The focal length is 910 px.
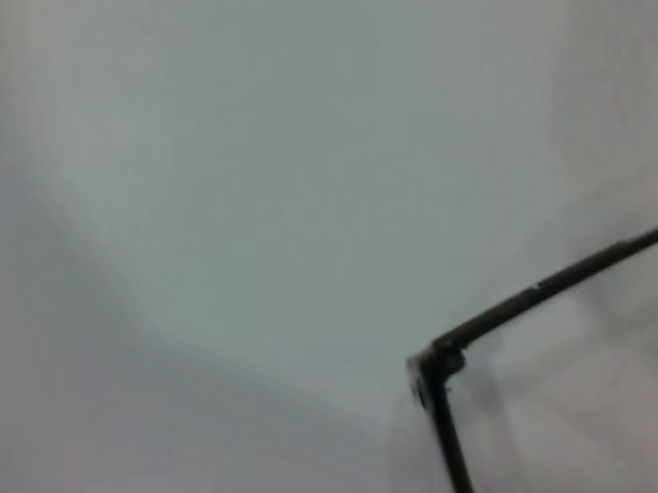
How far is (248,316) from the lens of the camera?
0.23 m

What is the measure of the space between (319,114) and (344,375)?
65 mm

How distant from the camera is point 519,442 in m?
0.23

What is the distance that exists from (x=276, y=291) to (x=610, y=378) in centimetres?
8.6

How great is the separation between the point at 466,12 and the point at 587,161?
47 millimetres

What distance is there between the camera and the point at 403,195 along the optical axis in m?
0.23

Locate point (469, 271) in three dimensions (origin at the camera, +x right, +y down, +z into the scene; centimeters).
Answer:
(3.5, 0.6, 22.9)

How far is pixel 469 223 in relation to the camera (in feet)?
0.75

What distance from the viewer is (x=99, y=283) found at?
225 millimetres

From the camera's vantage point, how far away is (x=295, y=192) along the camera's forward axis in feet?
0.74

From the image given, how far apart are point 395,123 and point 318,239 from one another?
0.03m

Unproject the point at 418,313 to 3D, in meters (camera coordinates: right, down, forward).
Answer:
(0.022, 0.017, 0.229)

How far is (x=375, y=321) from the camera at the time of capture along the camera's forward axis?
0.751 ft

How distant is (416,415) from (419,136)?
69 mm

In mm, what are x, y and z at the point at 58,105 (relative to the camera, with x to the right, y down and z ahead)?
(-66, -35, 221)

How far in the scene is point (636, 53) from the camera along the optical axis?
225 millimetres

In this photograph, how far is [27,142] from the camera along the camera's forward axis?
8.73 inches

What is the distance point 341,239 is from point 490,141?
0.04m
